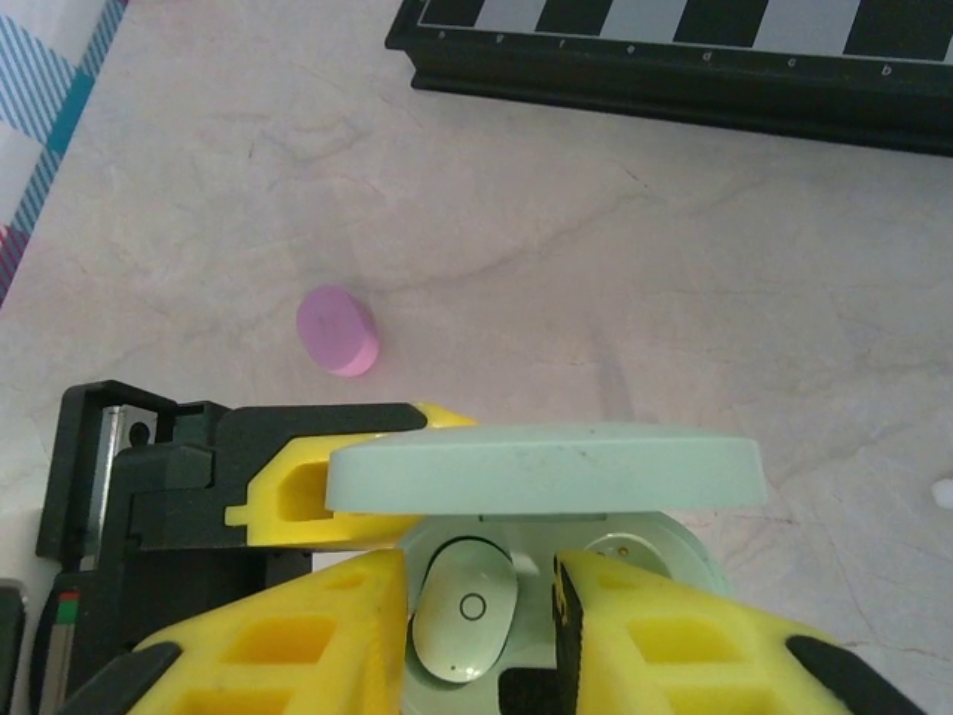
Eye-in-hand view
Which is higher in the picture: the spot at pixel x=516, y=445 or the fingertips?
the spot at pixel x=516, y=445
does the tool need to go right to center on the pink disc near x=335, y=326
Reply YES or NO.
NO
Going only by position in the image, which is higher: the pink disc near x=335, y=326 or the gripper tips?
the pink disc near x=335, y=326
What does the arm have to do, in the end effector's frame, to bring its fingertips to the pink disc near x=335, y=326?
left 0.083 meters, then down 0.065 meters, then forward 0.256 meters
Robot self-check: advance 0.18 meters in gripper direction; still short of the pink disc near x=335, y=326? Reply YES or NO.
YES
